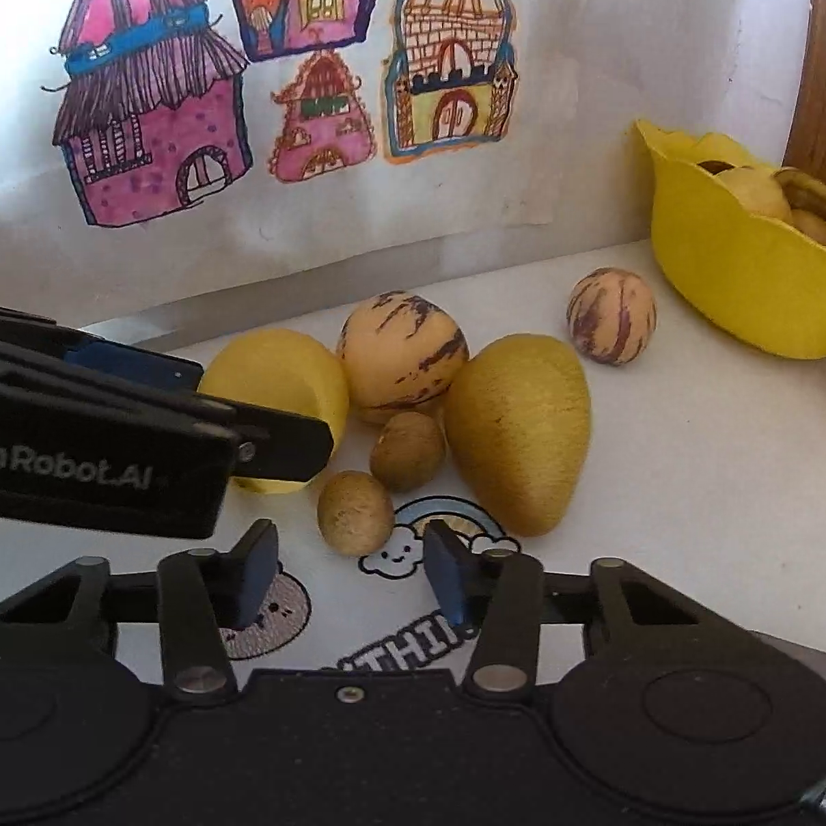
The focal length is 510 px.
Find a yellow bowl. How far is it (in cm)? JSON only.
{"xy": [726, 244], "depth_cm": 21.2}
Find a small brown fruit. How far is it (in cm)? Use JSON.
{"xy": [407, 454], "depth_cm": 17.5}
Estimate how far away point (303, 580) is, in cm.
16.3
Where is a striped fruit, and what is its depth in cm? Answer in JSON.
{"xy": [612, 306], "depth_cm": 21.9}
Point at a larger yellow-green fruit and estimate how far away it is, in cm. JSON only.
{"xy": [517, 408], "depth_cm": 15.7}
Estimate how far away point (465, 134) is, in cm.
22.5
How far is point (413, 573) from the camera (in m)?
0.165
